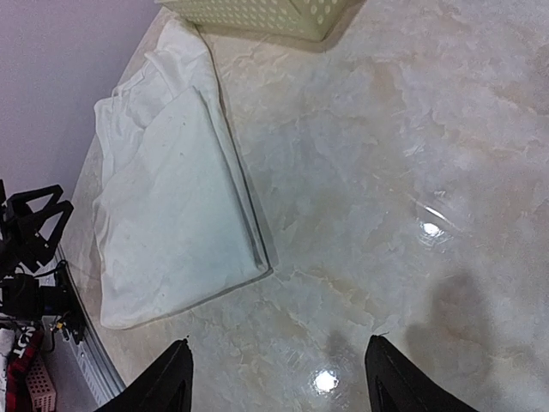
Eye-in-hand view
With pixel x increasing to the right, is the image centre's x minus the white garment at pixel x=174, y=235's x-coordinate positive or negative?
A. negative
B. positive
B. positive

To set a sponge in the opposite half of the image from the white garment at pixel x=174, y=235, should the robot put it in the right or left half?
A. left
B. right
B. right

